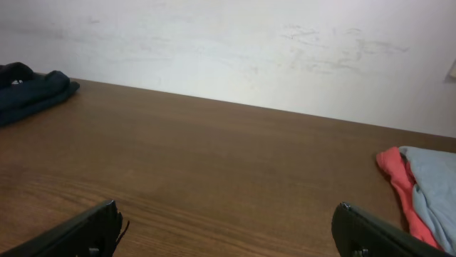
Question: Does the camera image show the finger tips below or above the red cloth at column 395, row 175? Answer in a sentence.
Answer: The finger tips appear below the red cloth at column 395, row 175 in the camera image.

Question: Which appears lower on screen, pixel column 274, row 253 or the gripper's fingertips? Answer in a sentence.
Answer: In the picture, pixel column 274, row 253 appears lower than the gripper's fingertips.

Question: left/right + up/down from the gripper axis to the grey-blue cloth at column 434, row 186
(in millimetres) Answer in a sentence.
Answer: Go 309 millimeters right and 149 millimeters down.

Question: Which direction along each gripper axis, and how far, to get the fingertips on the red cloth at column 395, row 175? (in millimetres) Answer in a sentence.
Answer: It's 275 millimeters right, 154 millimeters down and 237 millimeters forward in the gripper's frame.

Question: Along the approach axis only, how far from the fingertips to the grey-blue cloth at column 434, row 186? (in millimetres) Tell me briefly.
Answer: Still 203 millimeters.

